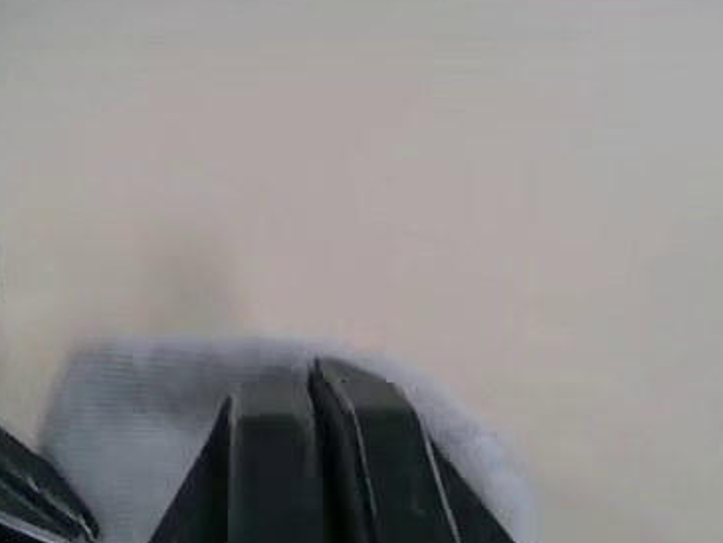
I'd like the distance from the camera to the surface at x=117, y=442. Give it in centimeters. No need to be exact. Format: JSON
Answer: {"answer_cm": 14}
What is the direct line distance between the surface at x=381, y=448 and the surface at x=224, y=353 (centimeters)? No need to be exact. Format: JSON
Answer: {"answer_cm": 7}
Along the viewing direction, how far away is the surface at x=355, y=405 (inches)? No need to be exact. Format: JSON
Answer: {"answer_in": 3}
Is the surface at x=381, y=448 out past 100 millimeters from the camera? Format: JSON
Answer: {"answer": false}
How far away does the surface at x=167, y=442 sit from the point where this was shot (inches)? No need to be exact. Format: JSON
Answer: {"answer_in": 5}
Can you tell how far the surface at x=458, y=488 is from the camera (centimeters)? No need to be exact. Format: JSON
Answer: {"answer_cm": 7}
